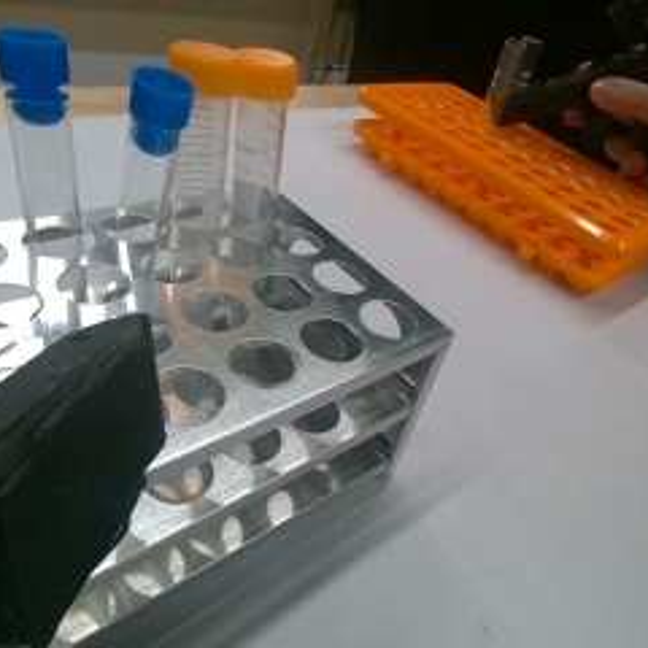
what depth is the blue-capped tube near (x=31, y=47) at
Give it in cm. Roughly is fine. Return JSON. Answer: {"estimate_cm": 14}
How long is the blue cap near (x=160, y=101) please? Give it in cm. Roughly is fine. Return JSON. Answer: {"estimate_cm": 2}
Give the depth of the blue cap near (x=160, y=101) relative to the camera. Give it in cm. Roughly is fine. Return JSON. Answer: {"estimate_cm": 15}
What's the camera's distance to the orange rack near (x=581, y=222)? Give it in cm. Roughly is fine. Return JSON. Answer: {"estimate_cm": 37}
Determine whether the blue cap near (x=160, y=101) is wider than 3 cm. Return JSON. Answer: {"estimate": false}
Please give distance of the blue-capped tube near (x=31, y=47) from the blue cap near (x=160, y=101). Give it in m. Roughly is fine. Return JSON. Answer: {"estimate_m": 0.03}
